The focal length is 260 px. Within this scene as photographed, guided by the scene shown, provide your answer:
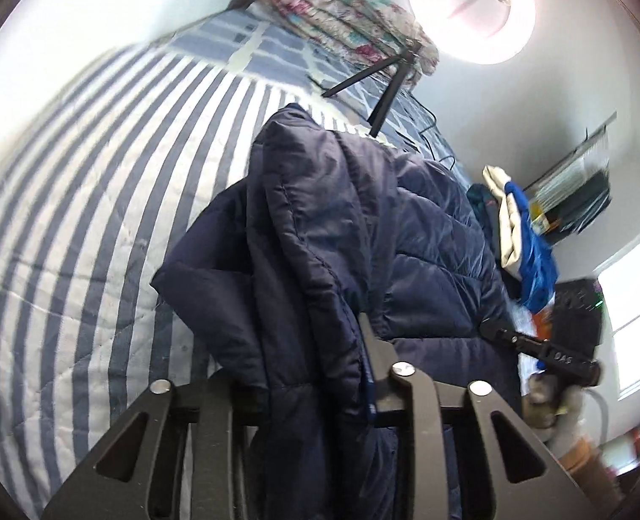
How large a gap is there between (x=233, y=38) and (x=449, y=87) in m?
1.41

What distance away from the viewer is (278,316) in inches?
3.52

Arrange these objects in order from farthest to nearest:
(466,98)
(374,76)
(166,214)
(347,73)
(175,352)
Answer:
(466,98)
(374,76)
(347,73)
(166,214)
(175,352)

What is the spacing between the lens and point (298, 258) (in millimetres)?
94

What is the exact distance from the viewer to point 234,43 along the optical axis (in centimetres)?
37.3

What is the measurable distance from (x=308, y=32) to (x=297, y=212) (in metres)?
0.88

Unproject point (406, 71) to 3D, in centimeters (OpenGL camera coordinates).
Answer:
(13.8, 29.5, -31.1)

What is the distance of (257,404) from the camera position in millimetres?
73

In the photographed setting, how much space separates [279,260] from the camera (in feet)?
0.32

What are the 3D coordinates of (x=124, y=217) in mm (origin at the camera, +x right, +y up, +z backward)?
(-116, 25, -120)

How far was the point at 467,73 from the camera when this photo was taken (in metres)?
1.08

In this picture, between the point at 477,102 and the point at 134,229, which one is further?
the point at 477,102

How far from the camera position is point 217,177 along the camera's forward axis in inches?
6.89

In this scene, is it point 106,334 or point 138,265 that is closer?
point 106,334

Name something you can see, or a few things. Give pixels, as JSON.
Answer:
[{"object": "black tripod", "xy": [385, 87]}, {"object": "blue-and-white striped cover", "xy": [85, 249]}, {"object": "floral quilt", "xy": [352, 24]}, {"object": "dark navy quilted puffer jacket", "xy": [335, 239]}]

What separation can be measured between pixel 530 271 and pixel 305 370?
1.582 feet

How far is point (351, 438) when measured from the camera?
79 mm

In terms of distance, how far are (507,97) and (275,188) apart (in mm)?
1998
